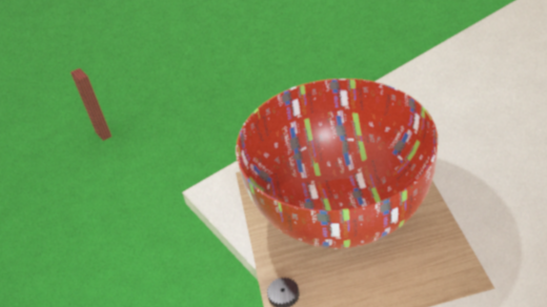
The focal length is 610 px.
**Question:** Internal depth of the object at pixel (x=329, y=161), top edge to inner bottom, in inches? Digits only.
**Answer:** 5.2

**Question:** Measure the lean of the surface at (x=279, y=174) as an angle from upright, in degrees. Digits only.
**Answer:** 42

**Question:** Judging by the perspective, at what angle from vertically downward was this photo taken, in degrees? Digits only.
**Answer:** 49

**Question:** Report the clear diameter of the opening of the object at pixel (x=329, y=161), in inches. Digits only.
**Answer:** 10.0

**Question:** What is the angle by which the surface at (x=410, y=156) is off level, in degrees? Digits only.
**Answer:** 59

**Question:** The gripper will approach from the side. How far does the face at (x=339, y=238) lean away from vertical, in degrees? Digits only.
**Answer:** 14

